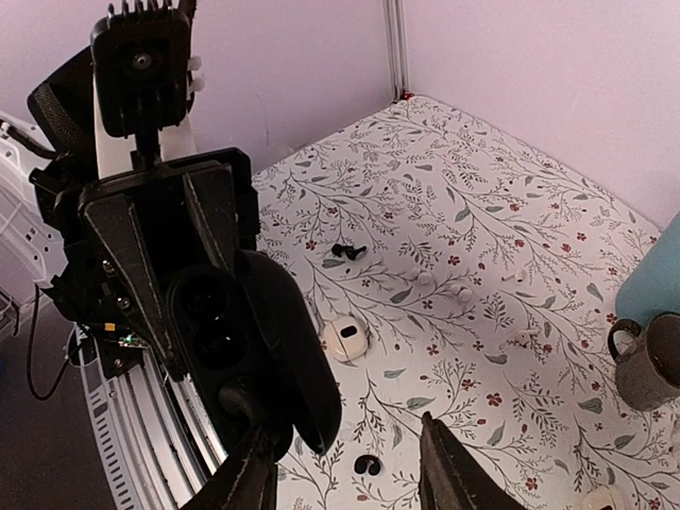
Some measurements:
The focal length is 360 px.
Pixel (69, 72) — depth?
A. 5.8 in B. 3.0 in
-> A. 5.8 in
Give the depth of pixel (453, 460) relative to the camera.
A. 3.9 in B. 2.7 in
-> B. 2.7 in
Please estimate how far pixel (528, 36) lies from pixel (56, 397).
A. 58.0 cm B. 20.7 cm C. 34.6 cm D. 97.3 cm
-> D. 97.3 cm
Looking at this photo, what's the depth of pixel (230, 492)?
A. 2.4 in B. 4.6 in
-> A. 2.4 in
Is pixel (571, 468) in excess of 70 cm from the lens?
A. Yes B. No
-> B. No
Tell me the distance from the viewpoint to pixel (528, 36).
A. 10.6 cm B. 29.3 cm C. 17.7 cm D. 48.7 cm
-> D. 48.7 cm
